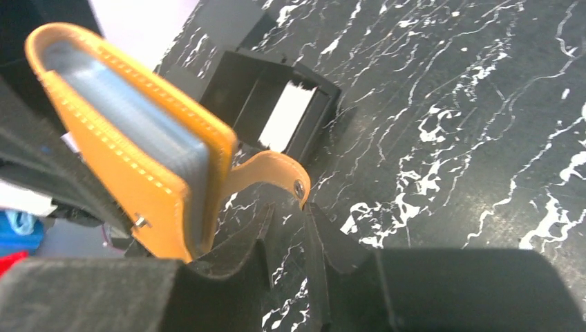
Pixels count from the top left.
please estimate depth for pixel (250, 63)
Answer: 0.42 m.
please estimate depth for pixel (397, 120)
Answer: 0.34 m.
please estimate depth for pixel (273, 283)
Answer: 0.37 m.
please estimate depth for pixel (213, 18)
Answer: 0.55 m.
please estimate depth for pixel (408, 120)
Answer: 0.34 m.
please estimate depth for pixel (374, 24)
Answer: 0.39 m.
